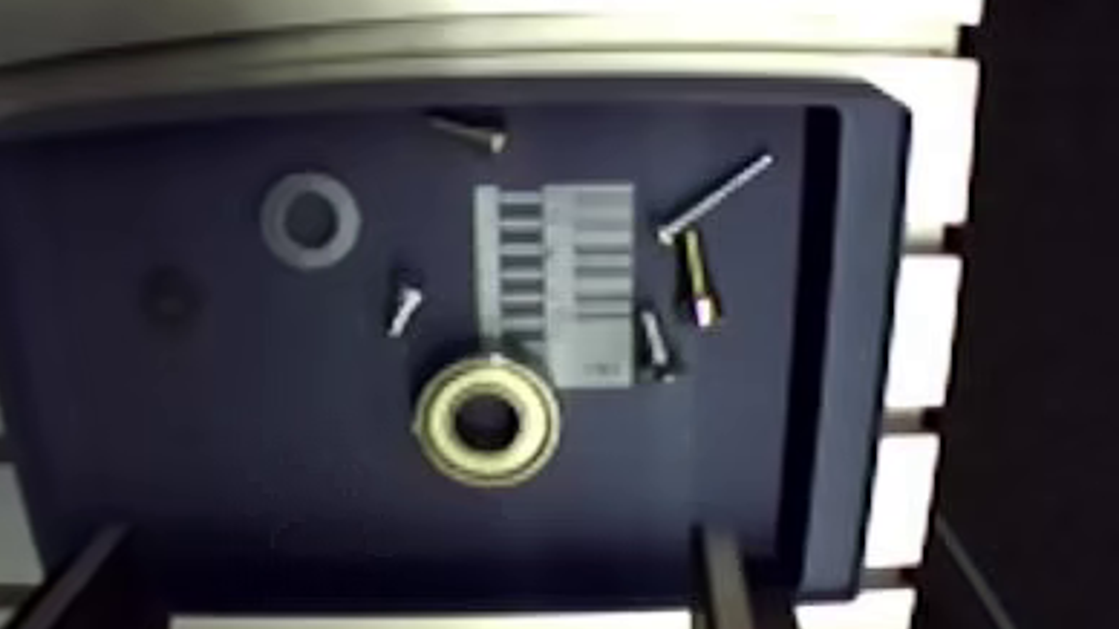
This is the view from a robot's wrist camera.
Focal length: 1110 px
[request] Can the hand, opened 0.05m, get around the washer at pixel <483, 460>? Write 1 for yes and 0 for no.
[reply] 1
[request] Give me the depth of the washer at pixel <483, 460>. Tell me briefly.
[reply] Estimated at 0.262m.
